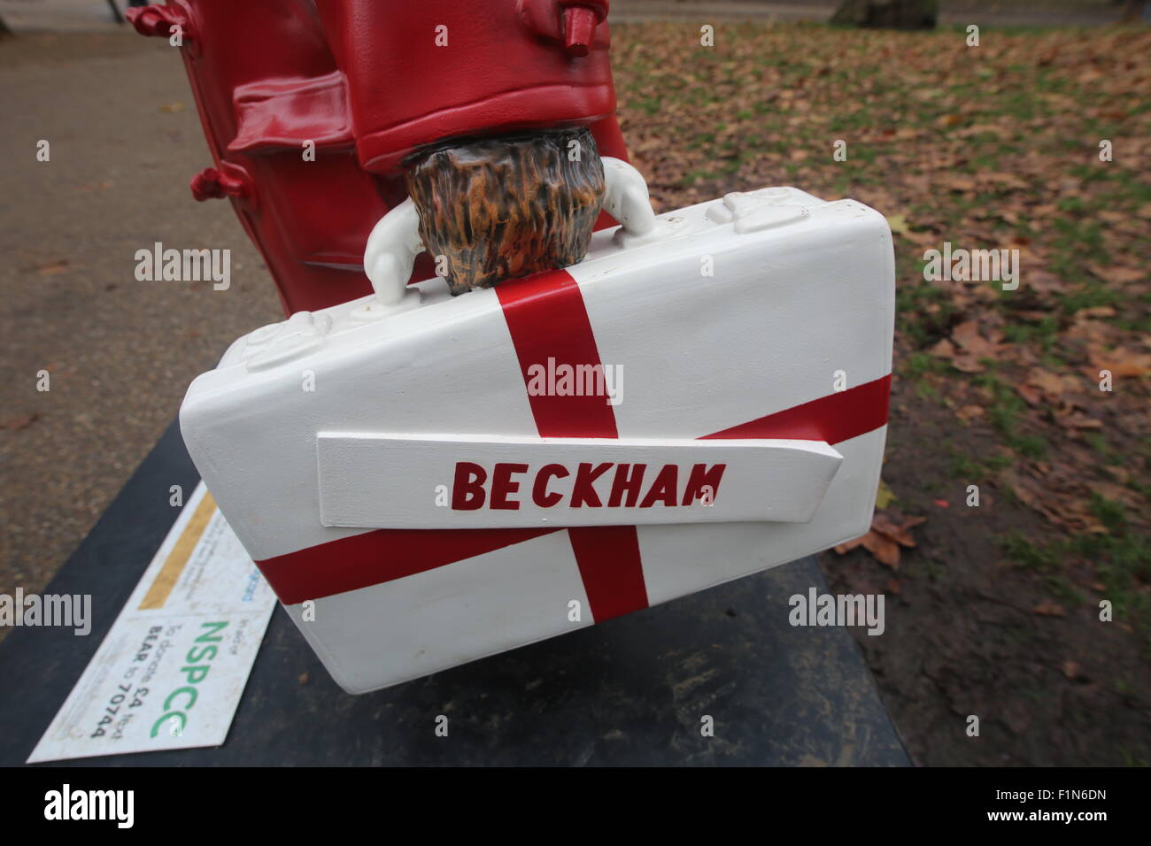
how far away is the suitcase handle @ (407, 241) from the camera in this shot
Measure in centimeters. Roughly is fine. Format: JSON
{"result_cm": 50}

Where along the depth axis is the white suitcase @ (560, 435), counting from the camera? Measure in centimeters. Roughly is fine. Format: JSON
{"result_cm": 50}

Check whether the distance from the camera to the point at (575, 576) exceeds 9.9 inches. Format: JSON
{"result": true}

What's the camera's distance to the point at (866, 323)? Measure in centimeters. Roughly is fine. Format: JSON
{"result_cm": 52}

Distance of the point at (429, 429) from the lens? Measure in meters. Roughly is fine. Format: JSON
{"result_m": 0.48}

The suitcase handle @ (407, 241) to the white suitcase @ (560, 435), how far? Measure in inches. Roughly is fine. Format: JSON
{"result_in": 6}

